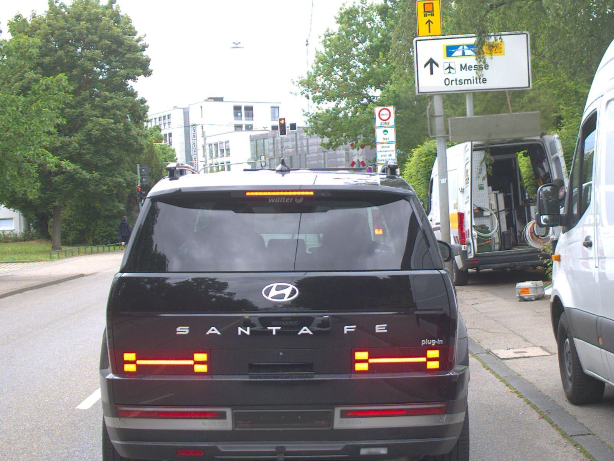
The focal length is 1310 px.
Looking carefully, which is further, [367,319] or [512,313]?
[512,313]

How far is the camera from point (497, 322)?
55.4ft

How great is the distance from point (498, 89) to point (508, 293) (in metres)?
3.68

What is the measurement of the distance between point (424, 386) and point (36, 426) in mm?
4223

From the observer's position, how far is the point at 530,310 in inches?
725

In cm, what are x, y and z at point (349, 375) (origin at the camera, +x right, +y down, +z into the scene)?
(19, 66, 597)

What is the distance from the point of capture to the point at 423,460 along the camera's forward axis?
6.02 m

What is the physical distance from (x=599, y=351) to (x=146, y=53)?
52442 mm

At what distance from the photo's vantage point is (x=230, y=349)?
6.02 metres

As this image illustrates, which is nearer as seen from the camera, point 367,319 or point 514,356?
point 367,319

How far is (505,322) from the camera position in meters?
16.8

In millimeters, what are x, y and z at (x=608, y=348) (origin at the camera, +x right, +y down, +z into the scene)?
(1934, 751, 8421)

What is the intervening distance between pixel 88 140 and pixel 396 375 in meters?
53.1

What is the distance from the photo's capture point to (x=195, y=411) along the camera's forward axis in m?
6.00

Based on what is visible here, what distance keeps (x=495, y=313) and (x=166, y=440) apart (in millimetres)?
12680

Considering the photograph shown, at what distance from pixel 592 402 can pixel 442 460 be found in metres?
3.67

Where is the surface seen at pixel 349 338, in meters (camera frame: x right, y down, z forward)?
(0.19, 0.49, 5.99)

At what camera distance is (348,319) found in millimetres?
6017

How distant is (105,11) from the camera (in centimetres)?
5935

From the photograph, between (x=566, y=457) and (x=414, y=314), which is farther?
(x=566, y=457)

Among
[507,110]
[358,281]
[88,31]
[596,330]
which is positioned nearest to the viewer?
[358,281]

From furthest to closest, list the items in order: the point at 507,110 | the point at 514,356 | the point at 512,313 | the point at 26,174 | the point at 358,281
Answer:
the point at 26,174, the point at 507,110, the point at 512,313, the point at 514,356, the point at 358,281

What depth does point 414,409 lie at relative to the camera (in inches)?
237
